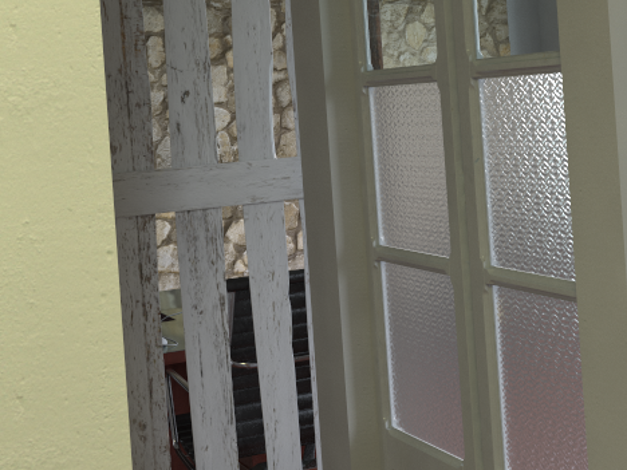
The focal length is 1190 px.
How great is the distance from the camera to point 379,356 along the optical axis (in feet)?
9.84

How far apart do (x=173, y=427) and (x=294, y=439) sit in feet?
2.41

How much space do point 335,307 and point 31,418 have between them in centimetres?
235

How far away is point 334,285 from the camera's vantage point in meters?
3.00

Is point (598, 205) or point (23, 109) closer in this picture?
point (23, 109)

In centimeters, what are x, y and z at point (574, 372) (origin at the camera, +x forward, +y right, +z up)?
(228, 49, -26)

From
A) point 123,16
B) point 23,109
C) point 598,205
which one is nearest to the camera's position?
point 23,109

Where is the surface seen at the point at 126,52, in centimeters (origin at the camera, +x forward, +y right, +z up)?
(314, -50, 49)

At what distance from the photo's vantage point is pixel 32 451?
0.67 metres

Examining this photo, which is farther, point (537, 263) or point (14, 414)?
point (537, 263)

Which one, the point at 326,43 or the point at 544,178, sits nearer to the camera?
the point at 544,178

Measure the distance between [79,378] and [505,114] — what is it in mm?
1806

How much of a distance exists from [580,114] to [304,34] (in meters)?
1.14

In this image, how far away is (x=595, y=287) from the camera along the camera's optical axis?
2.03 m

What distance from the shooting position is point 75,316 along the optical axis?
2.22ft

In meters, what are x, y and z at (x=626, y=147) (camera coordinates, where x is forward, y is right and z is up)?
(1.94, 0.51, 0.14)

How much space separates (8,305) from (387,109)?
2.23 m

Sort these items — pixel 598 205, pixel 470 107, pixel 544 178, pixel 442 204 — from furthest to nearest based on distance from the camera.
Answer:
pixel 442 204
pixel 470 107
pixel 544 178
pixel 598 205

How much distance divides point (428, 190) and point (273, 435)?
40.6 inches

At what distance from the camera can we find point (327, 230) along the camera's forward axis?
3.00 metres

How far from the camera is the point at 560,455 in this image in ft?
7.74

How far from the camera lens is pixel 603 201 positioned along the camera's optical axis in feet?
6.50

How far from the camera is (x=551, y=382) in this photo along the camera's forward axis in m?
2.36
